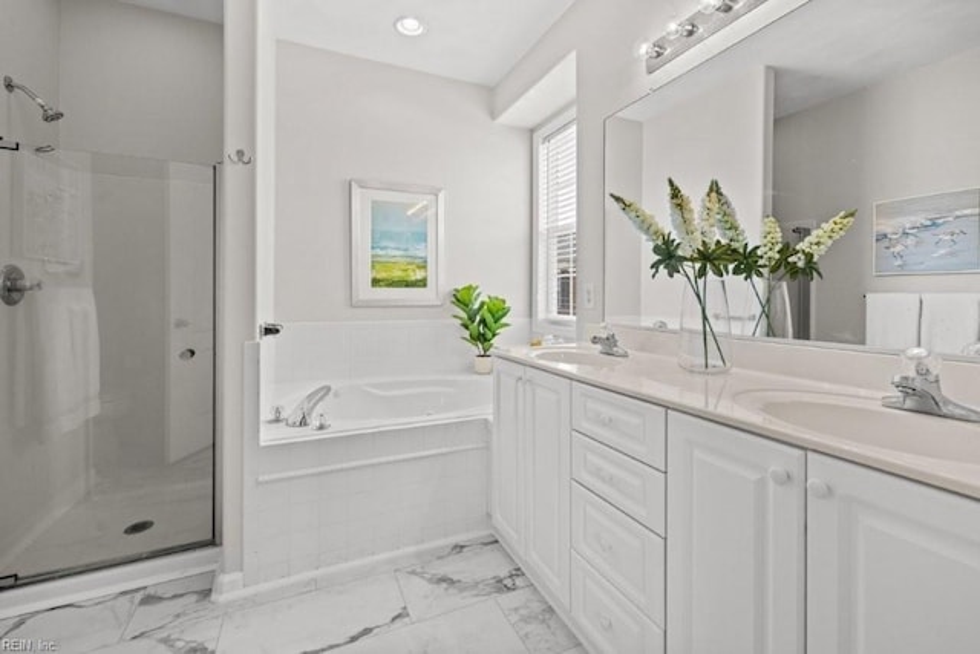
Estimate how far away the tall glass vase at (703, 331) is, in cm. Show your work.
Edge pixels: (706, 284), (706, 373)
True span ≈ 29.3 cm
Span in pixels = 373 − 284 = 89 px
Focal length ≈ 440 px
Depth = focal length × true span ÷ span in pixels = 440 × 29.3 ÷ 89 = 144.9 cm
